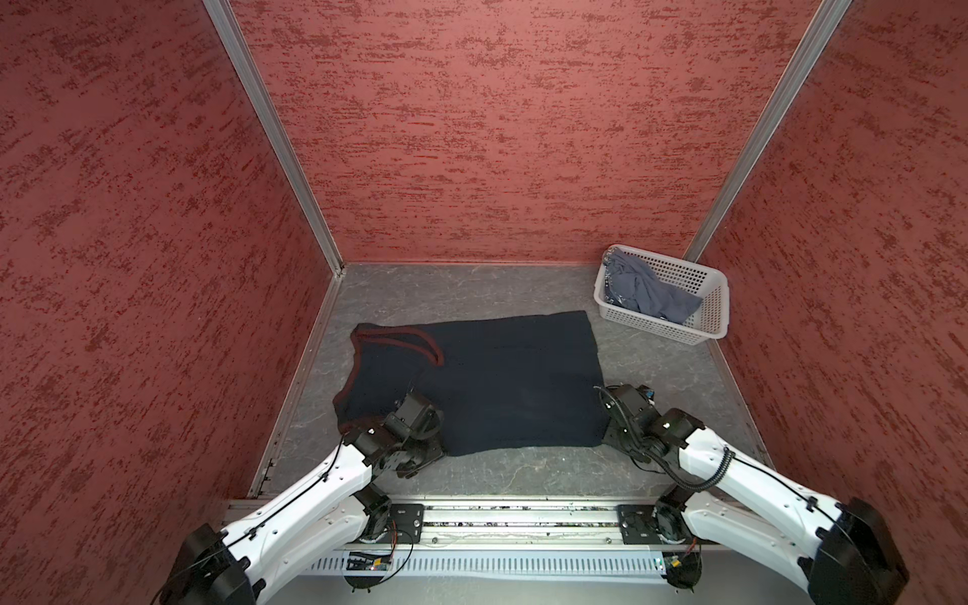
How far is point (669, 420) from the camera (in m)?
0.604
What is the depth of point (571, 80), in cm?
82.3
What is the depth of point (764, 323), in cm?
92.4
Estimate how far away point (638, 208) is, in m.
1.106
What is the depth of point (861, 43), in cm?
68.1
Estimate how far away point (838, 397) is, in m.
0.719
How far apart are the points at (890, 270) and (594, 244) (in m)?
0.694
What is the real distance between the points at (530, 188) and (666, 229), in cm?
47.6
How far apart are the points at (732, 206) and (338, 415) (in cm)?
121.2
